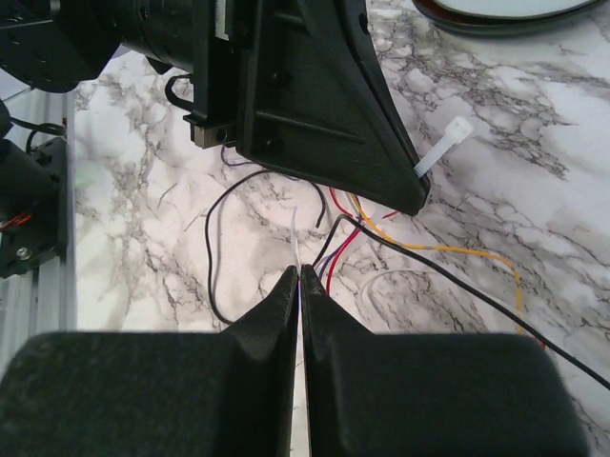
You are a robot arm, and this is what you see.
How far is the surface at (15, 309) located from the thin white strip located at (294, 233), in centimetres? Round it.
The distance is about 26 centimetres.

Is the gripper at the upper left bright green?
No, it's black.

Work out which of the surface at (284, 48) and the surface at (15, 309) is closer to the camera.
The nearer one is the surface at (284, 48).

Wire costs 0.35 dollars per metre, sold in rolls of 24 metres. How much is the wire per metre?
The wire costs 0.35 dollars per metre.

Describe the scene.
A black robot gripper reaches in from the upper left with a thin white piece at its tip, while the camera's own dark jaws point up from the bottom. Loose wires in black, red, yellow-orange and other colours lie on a white marble-patterned surface. Part of a round dish shows at the top right.

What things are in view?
Black robot grippers, thin white plastic pieces, several coloured wires and part of a round dark-rimmed dish on a marble-patterned surface.

